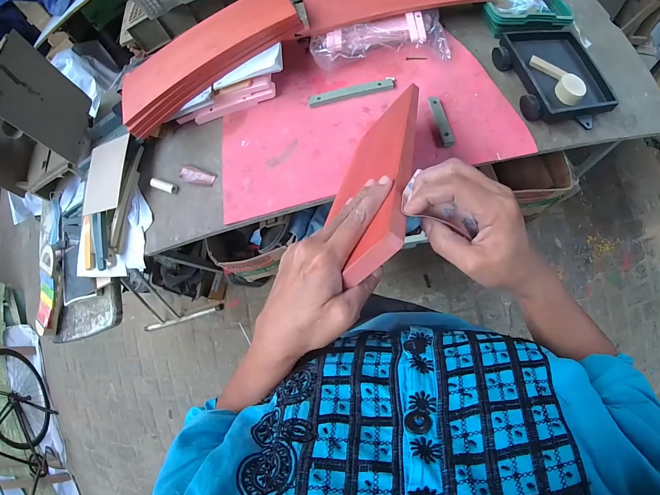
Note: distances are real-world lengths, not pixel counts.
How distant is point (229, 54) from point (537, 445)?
71.3 centimetres

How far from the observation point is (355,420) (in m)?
0.208

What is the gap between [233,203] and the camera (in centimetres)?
63.0

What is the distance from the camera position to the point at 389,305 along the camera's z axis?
602mm

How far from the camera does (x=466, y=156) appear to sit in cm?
55.4

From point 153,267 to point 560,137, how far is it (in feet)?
5.164

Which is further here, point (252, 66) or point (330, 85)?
point (330, 85)

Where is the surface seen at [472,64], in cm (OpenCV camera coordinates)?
(28.7, -39.5, 57.7)

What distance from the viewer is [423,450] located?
0.176 m

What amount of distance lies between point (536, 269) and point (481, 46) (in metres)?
0.632

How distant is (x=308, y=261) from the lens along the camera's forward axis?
0.242m

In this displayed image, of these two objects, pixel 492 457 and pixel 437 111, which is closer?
pixel 492 457

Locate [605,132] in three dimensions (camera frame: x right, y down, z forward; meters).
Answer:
(0.595, -0.259, 0.504)

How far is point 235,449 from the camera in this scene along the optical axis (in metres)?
0.199

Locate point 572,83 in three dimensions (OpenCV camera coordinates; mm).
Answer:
(461, -329, 458)

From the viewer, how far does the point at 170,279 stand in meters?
1.268

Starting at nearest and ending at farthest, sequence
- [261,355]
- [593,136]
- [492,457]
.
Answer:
[492,457], [261,355], [593,136]

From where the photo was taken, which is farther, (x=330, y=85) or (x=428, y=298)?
(x=428, y=298)

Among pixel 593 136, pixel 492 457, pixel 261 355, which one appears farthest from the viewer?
pixel 593 136

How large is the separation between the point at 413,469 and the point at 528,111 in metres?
0.645

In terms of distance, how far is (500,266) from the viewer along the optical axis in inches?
8.49

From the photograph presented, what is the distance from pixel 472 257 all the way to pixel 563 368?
0.127m

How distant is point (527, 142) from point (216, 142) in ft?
2.138
